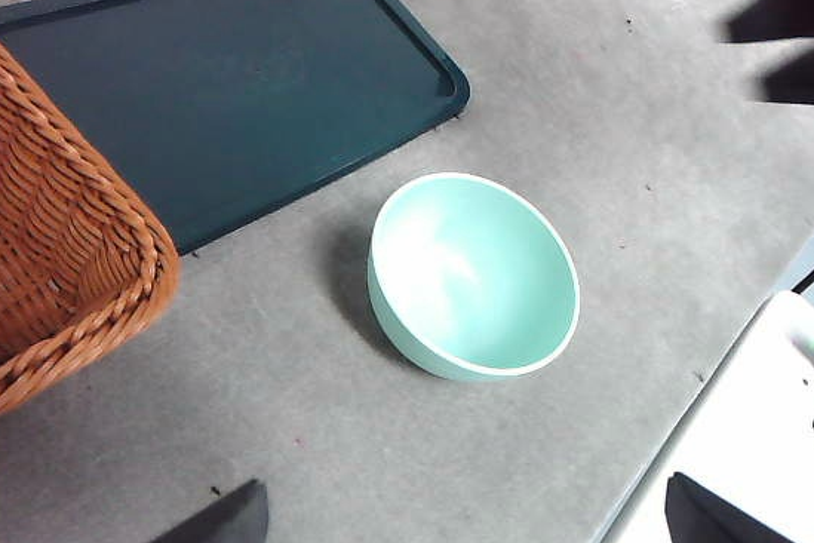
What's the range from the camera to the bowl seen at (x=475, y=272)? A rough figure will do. About 42 centimetres.
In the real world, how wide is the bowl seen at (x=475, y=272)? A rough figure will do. About 12 centimetres.
